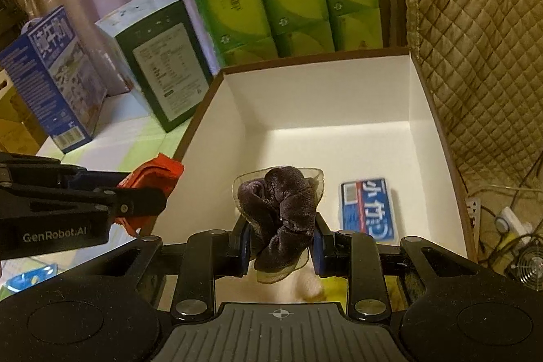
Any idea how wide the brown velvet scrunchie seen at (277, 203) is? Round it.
I'd say 1 in.
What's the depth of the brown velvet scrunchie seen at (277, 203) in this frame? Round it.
It's about 5 in away.
